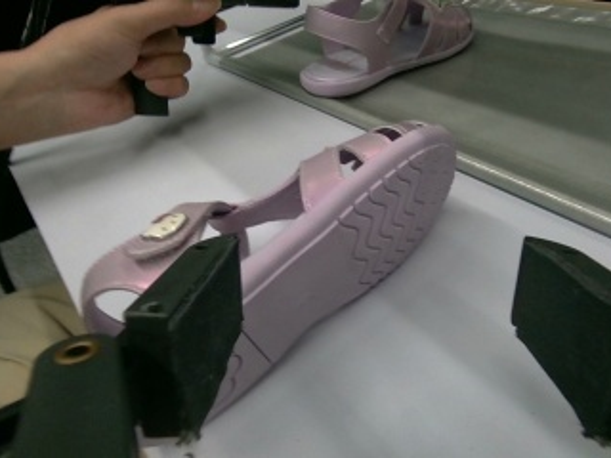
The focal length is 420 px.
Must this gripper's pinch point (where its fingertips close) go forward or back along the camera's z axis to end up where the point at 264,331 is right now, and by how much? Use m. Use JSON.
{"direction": "forward", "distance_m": 0.040}

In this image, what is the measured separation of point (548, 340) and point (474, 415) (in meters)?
0.072

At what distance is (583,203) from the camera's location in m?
0.195

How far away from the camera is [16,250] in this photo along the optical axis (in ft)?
4.376

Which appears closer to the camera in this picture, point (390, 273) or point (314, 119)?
point (390, 273)

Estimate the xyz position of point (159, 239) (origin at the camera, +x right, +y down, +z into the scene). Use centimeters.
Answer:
(-5.1, 0.4, 15.1)

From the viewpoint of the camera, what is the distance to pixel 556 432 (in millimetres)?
133

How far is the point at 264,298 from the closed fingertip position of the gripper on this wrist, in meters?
0.048

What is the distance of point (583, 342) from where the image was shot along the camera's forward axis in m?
0.075

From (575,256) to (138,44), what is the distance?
11.98 inches

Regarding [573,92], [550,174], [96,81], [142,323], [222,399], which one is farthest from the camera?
[96,81]

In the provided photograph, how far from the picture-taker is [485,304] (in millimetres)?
174

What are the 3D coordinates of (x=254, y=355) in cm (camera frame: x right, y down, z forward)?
(-1.8, 4.7, 15.6)

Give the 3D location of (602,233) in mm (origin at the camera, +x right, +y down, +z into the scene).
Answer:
(142, 2, 187)

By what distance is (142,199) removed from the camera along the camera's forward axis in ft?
0.962

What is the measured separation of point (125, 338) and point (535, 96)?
0.310 m

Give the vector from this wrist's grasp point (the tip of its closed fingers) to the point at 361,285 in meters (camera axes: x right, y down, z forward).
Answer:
(0.007, 0.018, 0.068)

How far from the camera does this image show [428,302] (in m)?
0.182

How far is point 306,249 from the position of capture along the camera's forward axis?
14.4cm

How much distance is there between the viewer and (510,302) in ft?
0.567

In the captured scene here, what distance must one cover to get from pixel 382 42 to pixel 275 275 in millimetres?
240

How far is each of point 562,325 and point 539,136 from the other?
207 millimetres

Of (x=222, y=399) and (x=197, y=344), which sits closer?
(x=197, y=344)

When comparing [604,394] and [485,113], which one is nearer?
[604,394]

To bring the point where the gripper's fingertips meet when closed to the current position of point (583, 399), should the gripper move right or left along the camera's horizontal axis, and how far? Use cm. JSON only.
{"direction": "right", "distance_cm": 3.5}

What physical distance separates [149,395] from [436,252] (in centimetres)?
16.0

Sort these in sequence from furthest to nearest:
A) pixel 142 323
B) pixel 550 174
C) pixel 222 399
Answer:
pixel 550 174 → pixel 222 399 → pixel 142 323
